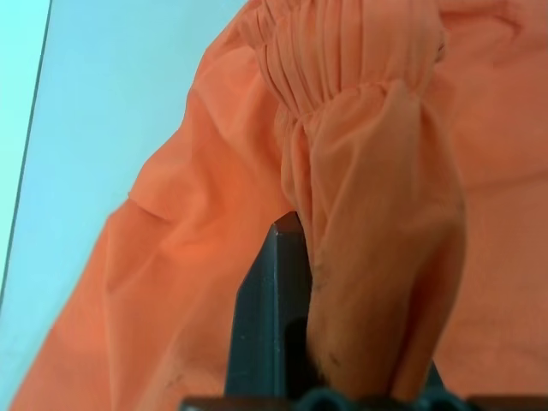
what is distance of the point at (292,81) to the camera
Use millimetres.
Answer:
approximately 78mm
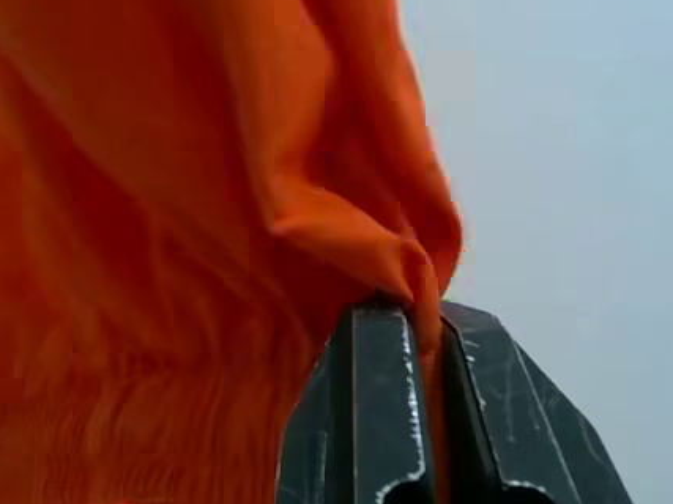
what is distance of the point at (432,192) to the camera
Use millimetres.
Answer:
approximately 90mm
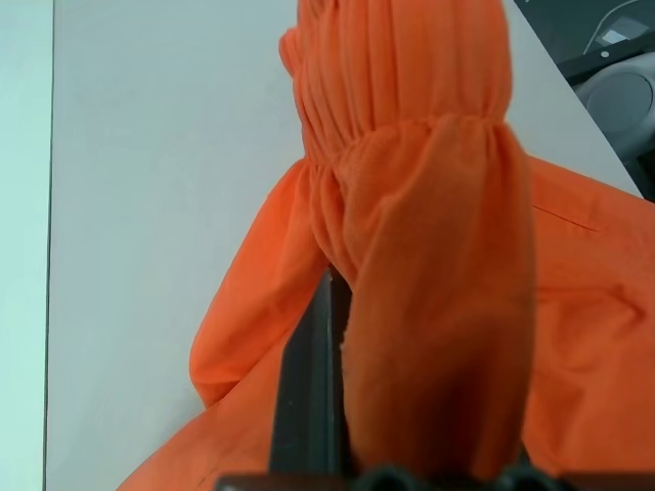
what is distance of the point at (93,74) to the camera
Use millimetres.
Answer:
approximately 337mm
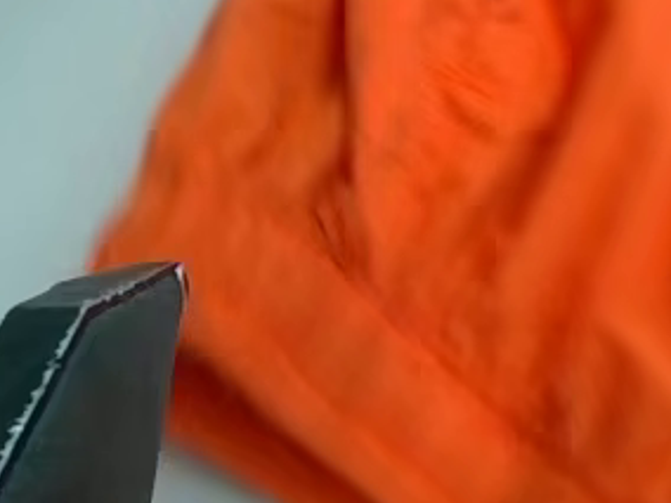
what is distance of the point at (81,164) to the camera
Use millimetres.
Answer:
approximately 161mm
